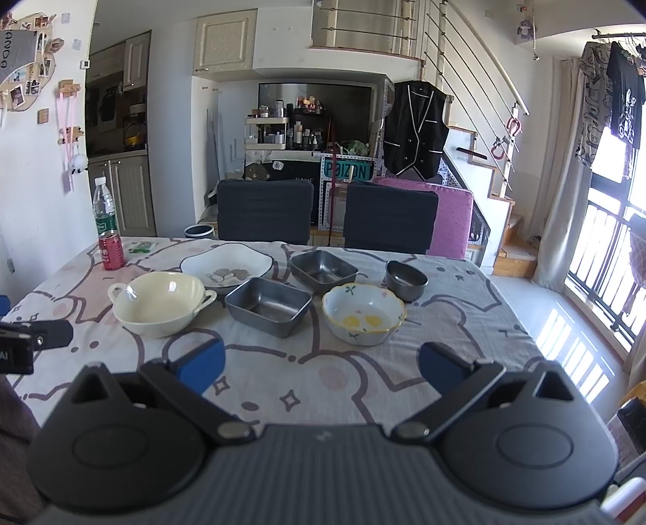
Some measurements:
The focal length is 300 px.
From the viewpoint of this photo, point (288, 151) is 2.15 metres away.
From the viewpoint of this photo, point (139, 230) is 2.44 metres away.
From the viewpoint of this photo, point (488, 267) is 2.43 metres away.
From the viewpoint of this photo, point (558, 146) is 2.10 metres away.
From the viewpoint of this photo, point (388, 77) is 1.75 metres away.
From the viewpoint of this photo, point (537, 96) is 2.00 metres away.
